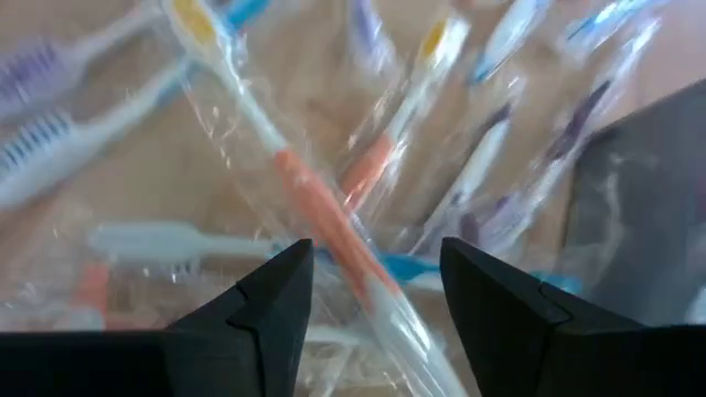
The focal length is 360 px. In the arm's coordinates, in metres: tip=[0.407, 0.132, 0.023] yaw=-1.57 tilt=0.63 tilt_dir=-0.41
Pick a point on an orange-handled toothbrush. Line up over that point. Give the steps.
Orange-handled toothbrush: pixel (320, 215)
Going straight down, the gripper lands at: (374, 257)
Gap right in the picture ~ -0.019 m
Gap up in the picture ~ 0.013 m
Picture right, in the arm's axes = (cos(yaw), sin(yaw)) = (cos(-1.57), sin(-1.57)) = (0.001, -1.000)
Picture up, in the arm's axes = (-sin(yaw), cos(yaw)) = (1.000, 0.001)
Move = gap right * picture right + gap up * picture up = -0.019 * (0.001, -1.000) + 0.013 * (1.000, 0.001) = (0.013, 0.019) m
Goal = tip + move = (0.407, 0.132) + (0.013, 0.019) = (0.420, 0.151) m
Length of the move = sqrt(0.013**2 + 0.019**2) = 0.023 m
Already lined up (within 0.02 m)? 0.023 >= 0.02, so no
